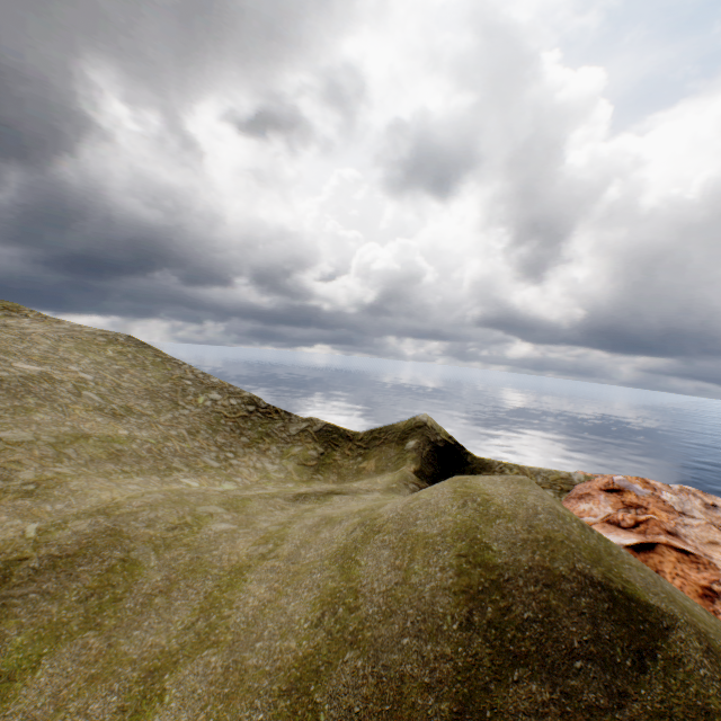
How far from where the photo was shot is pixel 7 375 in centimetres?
1992

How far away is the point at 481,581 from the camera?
7676mm

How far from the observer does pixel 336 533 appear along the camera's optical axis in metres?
11.1

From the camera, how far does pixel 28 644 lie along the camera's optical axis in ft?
25.8

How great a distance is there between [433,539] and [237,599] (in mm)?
5117

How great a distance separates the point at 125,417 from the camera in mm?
23281

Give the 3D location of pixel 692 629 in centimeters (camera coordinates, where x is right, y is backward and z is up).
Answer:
(657, -714, -532)

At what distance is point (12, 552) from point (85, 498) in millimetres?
3385

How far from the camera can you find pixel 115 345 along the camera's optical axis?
3391cm

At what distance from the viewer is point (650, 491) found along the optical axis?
24.3 m

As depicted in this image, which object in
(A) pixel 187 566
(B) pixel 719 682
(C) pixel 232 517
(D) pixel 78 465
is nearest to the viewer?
(B) pixel 719 682

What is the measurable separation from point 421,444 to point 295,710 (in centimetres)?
2346

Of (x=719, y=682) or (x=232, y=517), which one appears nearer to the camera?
(x=719, y=682)

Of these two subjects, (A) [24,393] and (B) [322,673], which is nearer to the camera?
(B) [322,673]

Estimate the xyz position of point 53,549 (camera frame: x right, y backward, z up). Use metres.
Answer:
(-8.56, -10.05, -5.26)

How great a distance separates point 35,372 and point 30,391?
2.83 meters

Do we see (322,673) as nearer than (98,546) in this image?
Yes

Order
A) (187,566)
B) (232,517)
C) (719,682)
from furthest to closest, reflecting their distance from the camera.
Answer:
(232,517), (187,566), (719,682)

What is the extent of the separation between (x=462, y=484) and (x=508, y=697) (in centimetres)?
554

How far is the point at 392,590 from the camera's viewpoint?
26.1 feet

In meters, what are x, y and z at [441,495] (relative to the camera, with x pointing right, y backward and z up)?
(2.43, -10.88, -4.06)

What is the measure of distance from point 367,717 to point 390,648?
106 cm

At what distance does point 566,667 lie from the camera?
6.33 metres
